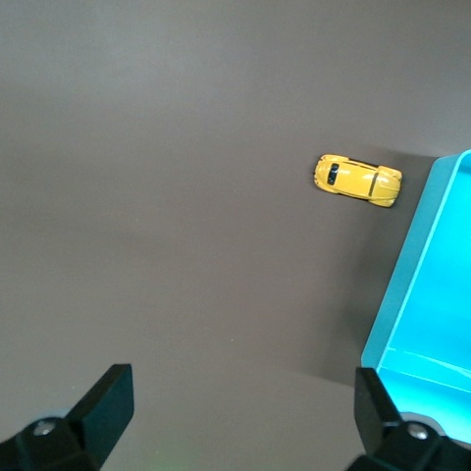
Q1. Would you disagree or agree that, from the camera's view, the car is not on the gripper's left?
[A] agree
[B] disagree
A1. [A] agree

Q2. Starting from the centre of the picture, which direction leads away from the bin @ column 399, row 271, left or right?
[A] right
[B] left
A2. [B] left

